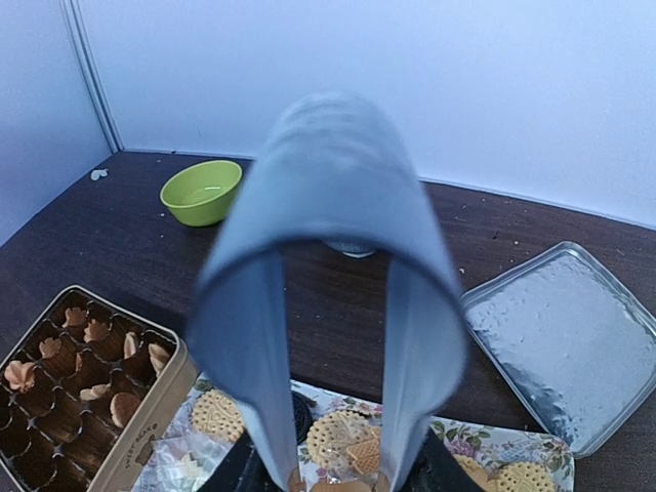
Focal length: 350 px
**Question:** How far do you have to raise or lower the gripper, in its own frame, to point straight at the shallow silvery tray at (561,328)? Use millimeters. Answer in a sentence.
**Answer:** In gripper coordinates, the vertical correction needed to align with the shallow silvery tray at (561,328) is 94 millimetres down.

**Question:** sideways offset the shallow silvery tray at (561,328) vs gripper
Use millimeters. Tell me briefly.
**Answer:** Estimate: 211 millimetres right.

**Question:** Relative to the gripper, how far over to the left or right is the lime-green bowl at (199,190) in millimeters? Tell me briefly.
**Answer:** Roughly 194 millimetres left for the lime-green bowl at (199,190).

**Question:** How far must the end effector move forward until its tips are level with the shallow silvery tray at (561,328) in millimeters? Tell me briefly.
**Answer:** Looks like 154 millimetres.

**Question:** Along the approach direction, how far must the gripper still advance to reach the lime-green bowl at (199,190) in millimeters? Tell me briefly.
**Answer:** Around 397 millimetres forward.

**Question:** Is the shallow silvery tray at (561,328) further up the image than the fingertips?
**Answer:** Yes.

